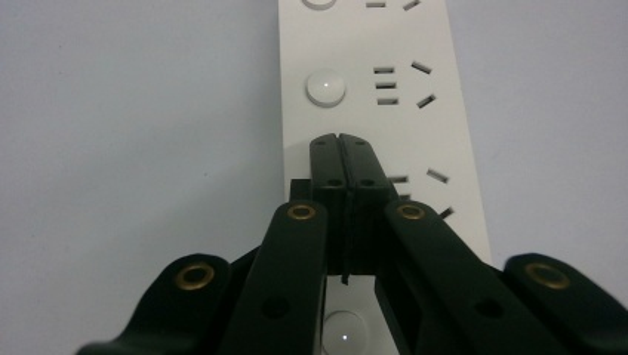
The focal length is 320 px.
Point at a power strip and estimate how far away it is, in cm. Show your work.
Location: (372, 80)
Edge pixels: (283, 134), (466, 127)
Size in pixels = √((466 - 283)² + (134 - 127)²) = 183 px
Physical size ≈ 6.8 cm
Depth = focal length × physical size / size in pixels = 320 × 6.8 / 183 = 11.9 cm
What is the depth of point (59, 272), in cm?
13.2
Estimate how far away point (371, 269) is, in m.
0.09
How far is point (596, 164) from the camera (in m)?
0.15
